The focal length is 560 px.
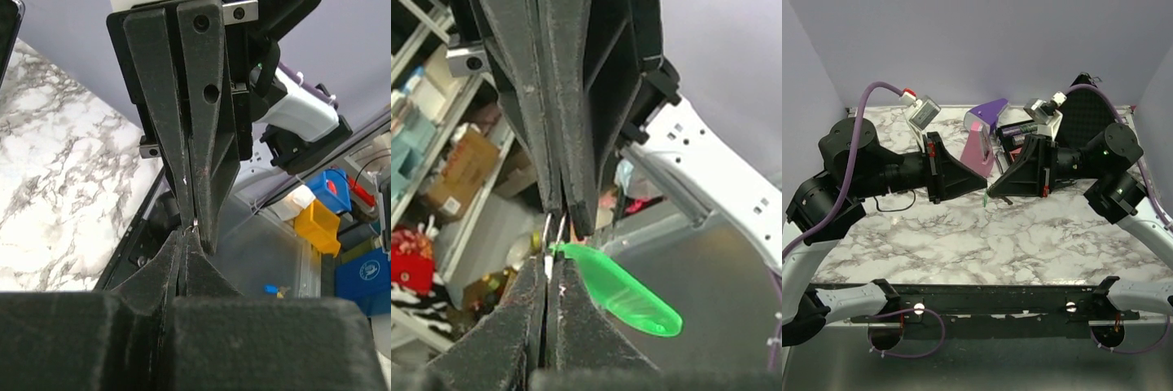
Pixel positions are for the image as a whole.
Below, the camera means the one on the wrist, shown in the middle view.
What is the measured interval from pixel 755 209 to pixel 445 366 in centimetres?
48.5

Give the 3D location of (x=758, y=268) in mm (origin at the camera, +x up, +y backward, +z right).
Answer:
(-101, -766, 237)

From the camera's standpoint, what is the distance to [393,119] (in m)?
2.271

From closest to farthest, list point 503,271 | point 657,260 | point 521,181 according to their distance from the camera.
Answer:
point 657,260 → point 503,271 → point 521,181

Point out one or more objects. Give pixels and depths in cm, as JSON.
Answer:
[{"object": "green key", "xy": [618, 293], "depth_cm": 15.9}]

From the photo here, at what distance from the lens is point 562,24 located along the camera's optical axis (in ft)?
0.468

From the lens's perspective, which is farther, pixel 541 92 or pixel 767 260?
pixel 767 260

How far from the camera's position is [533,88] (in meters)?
0.143

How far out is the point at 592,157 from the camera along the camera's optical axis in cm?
15.3

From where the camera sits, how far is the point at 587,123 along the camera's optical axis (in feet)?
0.495

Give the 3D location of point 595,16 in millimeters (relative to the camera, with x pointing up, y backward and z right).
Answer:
(56, -174, 3)

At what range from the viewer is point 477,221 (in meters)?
2.624

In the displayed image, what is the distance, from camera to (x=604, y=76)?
0.188m

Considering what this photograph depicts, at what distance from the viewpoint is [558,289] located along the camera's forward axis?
0.114 metres

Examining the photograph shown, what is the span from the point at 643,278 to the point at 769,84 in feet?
1.251

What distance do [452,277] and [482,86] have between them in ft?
3.447

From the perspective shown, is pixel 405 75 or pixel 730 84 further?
pixel 405 75

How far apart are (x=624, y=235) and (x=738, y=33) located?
1.558 feet
